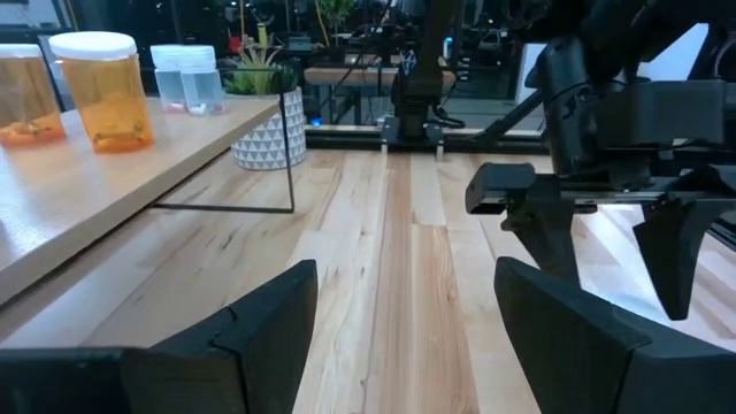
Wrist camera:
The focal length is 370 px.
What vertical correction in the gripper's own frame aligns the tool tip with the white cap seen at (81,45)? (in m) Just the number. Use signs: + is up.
0.075
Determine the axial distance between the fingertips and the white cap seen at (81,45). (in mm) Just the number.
158
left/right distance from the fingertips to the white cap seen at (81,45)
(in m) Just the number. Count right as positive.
-0.195
